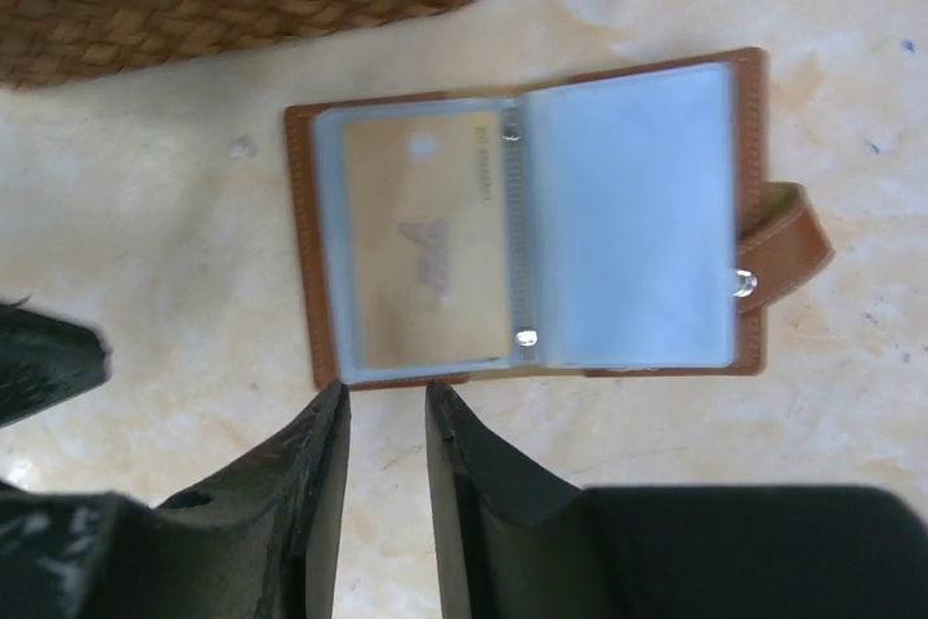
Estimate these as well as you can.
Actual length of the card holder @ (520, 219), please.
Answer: 0.166m
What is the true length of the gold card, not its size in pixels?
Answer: 0.088m
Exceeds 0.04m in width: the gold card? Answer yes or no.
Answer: yes
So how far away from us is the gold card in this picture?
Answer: 0.195m
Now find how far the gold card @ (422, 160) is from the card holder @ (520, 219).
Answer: 0.040m
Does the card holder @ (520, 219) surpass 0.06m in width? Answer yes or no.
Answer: yes
